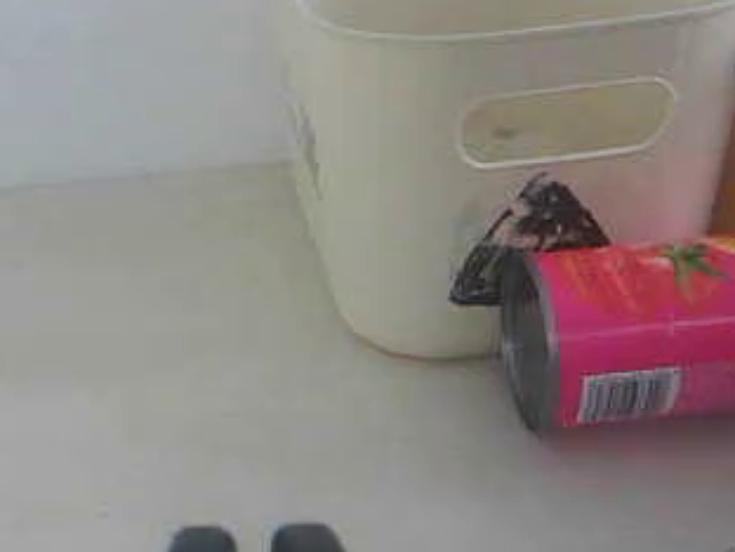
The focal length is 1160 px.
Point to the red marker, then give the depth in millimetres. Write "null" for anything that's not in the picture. null
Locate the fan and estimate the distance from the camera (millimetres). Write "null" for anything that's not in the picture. null
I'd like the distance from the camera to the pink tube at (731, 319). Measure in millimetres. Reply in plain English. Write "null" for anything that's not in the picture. That's 398 millimeters.
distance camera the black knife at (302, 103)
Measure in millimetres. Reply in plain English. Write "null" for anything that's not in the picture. null
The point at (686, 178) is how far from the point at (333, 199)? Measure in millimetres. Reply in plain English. My estimate is 138 millimeters.
